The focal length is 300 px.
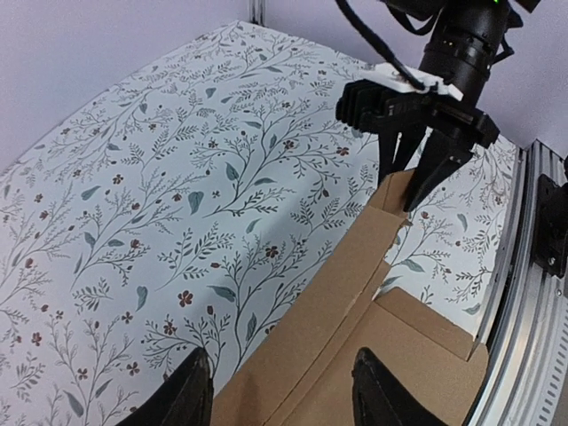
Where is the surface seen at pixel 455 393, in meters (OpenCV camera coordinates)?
(0.178, 0.190, 0.235)

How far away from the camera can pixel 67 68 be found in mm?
402

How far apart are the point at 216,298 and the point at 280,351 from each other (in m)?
0.160

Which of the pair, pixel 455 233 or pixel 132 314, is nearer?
pixel 132 314

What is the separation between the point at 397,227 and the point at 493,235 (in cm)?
26.4

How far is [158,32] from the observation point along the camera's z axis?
51.7 centimetres

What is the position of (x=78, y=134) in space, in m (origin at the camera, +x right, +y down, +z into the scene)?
(-0.347, -0.126, 0.428)

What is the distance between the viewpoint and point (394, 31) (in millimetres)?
521

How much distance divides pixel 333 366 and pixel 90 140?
1.545 ft

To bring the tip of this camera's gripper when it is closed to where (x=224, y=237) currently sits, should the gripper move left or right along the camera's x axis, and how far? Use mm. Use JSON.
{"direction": "left", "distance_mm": 64}

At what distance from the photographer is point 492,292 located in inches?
11.83

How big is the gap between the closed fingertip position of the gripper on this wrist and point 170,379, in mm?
38

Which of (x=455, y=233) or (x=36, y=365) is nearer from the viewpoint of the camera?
(x=36, y=365)

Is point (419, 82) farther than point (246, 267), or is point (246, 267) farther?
point (246, 267)

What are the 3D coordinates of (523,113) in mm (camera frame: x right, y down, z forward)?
(488, -192, 457)

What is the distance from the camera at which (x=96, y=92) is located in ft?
1.582

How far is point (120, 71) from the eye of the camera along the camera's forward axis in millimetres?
502

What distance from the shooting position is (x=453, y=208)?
365 mm

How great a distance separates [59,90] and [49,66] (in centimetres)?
5.2

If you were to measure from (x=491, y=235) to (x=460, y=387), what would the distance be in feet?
0.677

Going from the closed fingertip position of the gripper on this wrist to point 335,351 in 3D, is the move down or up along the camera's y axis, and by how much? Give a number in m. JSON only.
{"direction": "down", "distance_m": 0.083}

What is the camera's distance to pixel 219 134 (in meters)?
0.424

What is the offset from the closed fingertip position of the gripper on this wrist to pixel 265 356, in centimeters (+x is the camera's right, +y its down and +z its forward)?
(-0.9, 2.7, 5.7)

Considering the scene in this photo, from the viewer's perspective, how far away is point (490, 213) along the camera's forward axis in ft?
1.188

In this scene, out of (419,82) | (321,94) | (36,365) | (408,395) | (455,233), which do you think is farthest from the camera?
(321,94)

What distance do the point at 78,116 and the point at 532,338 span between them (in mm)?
781

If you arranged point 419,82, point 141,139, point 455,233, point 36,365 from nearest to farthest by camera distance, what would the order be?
1. point 419,82
2. point 36,365
3. point 455,233
4. point 141,139
